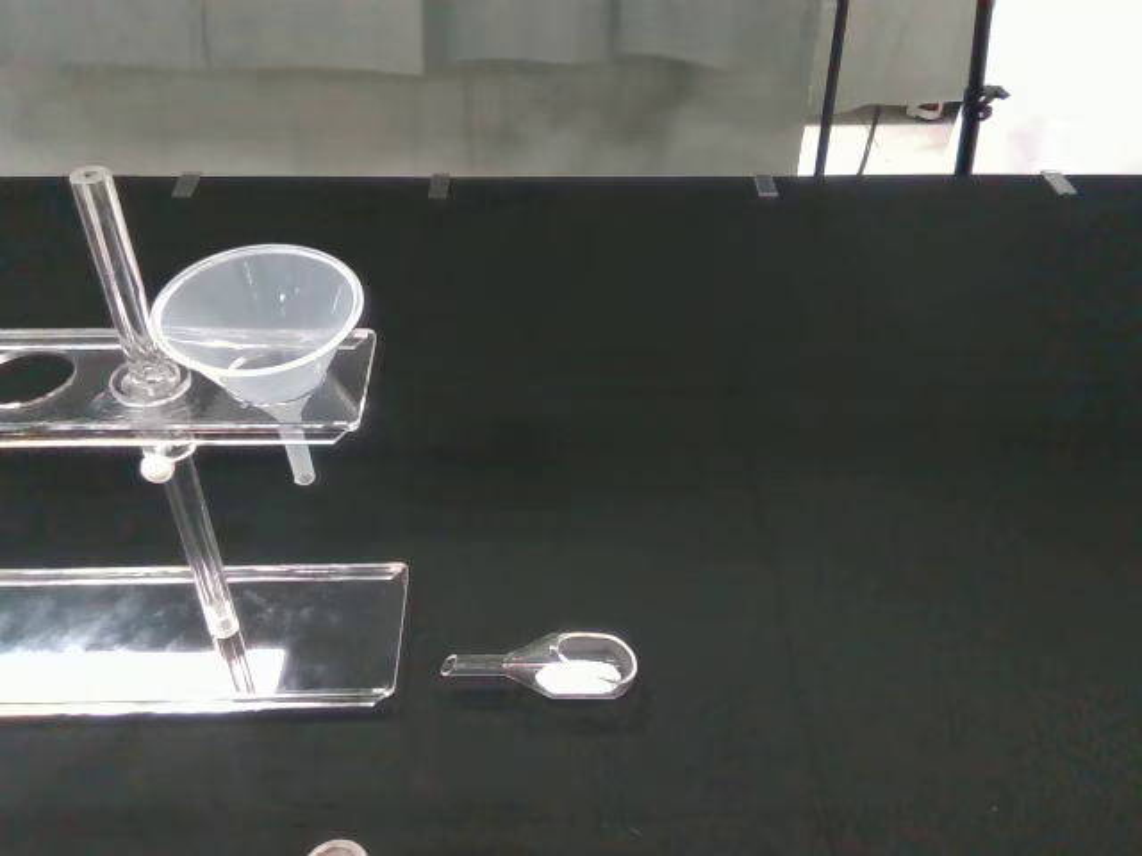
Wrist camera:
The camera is 49.6 cm above the tabletop.
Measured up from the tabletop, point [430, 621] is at 0.0 cm.
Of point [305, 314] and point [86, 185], point [305, 314] is lower.
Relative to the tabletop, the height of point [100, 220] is 26.6 cm.
